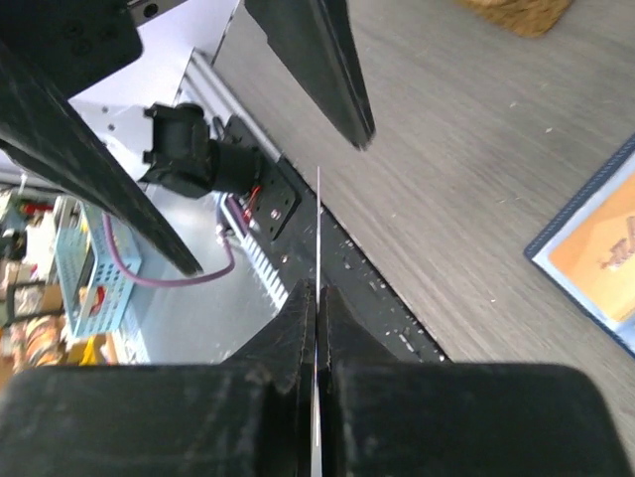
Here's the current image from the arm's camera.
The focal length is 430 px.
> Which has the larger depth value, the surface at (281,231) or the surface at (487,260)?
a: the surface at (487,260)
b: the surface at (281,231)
b
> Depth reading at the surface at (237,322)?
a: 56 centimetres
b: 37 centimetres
a
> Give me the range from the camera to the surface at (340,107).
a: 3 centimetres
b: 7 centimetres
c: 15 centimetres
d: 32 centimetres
c
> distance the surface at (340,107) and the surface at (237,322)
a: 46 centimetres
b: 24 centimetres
a
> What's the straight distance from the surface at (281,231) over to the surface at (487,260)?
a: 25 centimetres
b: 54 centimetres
a
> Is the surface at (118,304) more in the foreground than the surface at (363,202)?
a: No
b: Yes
a
